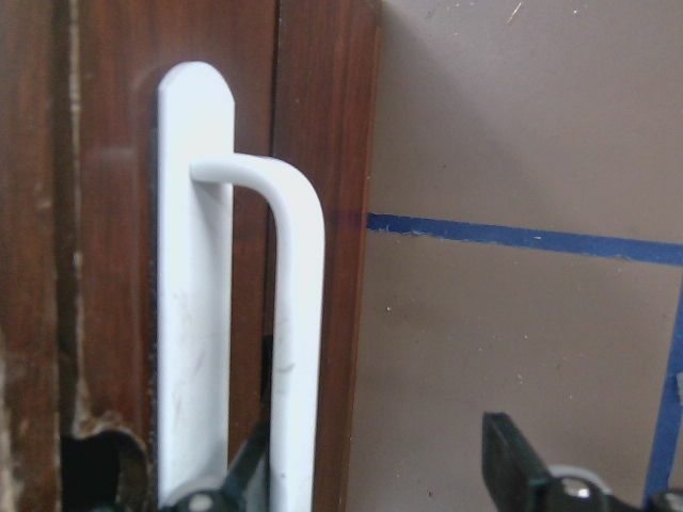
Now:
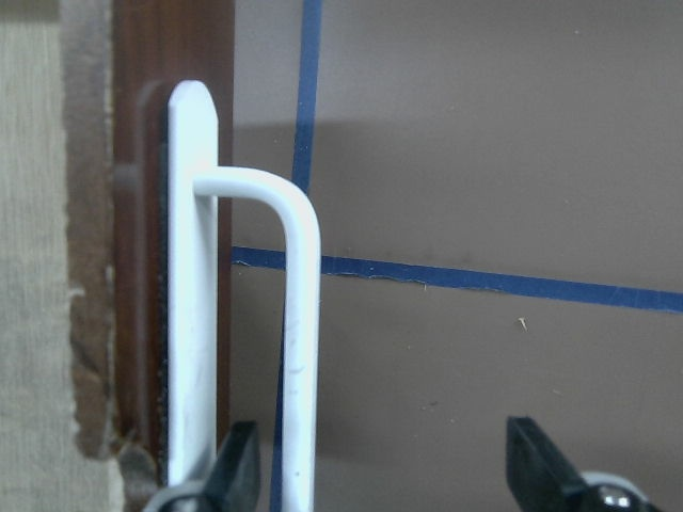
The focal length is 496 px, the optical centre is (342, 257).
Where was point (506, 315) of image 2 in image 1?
out of view
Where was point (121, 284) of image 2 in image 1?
on the gripper
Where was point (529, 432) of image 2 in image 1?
on the gripper
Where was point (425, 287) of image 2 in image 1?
out of view
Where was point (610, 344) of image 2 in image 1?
out of view
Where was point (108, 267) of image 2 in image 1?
moved
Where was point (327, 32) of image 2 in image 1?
out of view
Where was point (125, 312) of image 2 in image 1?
on the gripper
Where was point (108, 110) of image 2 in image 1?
moved
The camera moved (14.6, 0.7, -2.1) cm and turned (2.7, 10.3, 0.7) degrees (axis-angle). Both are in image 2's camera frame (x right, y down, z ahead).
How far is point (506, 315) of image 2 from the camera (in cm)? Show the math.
In image 1: out of view, so can't triangulate
Depth ≈ 25.4 cm
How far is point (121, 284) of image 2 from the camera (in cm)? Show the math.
In image 1: it moves with the camera, so can't triangulate
Depth ≈ 9.7 cm
